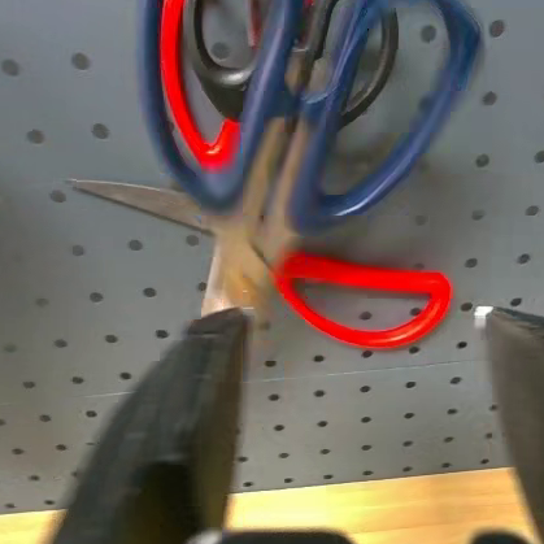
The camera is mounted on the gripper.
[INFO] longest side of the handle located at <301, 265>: 8 cm.
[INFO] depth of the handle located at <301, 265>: 22 cm.
